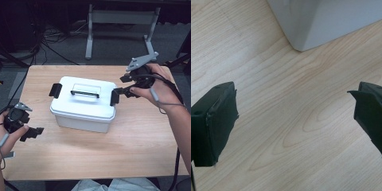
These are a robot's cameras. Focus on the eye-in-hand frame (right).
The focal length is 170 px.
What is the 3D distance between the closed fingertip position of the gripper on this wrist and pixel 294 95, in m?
0.102

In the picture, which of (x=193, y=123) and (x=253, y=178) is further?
(x=253, y=178)

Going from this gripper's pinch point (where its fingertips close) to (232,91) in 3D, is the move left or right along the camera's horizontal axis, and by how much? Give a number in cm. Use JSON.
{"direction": "left", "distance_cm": 4.0}

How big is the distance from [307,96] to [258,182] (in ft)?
0.376

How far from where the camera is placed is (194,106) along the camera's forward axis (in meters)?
0.078

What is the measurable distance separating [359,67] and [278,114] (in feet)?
0.404

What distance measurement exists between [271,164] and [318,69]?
129 mm

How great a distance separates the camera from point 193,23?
0.229 metres

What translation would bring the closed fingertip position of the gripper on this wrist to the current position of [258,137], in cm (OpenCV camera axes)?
(-4.1, 4.1, 8.8)

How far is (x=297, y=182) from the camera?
0.194 meters

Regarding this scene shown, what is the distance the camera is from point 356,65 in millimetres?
229

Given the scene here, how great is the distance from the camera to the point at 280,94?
0.215 metres

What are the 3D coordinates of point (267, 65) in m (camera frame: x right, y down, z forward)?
(-0.025, -0.038, 0.222)

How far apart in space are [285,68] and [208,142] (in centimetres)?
16.3

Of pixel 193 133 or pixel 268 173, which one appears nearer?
pixel 193 133

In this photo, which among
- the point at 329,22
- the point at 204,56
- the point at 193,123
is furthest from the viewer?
the point at 204,56

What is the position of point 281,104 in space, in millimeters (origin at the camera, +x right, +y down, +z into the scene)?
(-6, 11, 212)

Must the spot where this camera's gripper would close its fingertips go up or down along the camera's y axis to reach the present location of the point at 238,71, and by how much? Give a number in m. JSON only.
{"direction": "up", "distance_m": 0.037}

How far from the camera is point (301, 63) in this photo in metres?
0.225

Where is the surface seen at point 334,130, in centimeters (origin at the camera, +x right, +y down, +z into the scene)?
(5.8, 4.3, 20.9)

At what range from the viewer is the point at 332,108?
8.46 inches

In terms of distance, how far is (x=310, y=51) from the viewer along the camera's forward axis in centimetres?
22.9

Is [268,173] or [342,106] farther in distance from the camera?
[342,106]

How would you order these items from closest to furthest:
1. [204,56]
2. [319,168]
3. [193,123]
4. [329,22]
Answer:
[193,123], [329,22], [319,168], [204,56]

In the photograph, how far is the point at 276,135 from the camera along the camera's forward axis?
0.204 m

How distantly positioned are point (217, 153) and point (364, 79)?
0.669 feet

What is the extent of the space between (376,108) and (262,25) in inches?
7.65
